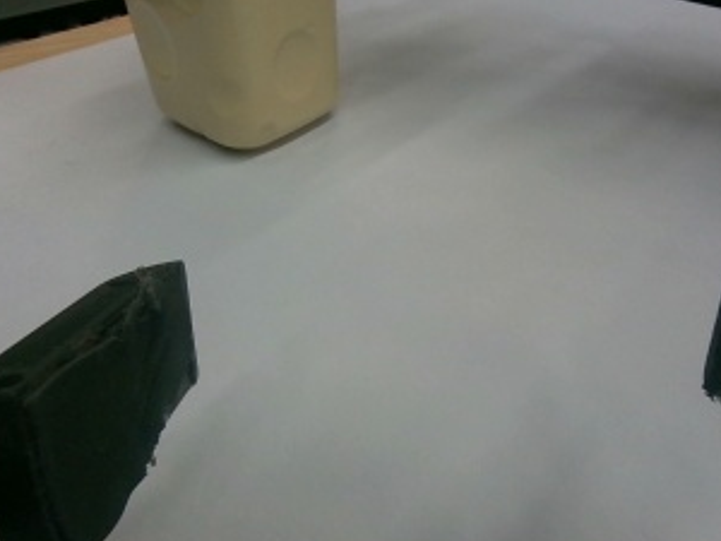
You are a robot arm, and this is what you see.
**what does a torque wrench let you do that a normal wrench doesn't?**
it lets you tighten a bolt or nut to a specific torque.

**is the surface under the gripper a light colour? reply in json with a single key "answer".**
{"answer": "yes"}

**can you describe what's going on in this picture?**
a robot's or hand-held gripper is open over a plain white surface, with its dark jaws showing at the left and right edges. near the top left stands a pale yellow object with rounded corners and circular marks on its sides, only partly in view.

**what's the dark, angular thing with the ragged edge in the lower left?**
a gripper finger

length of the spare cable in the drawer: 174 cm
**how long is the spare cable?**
the spare cable is 174 cm long.

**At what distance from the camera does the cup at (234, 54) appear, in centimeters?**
23.7

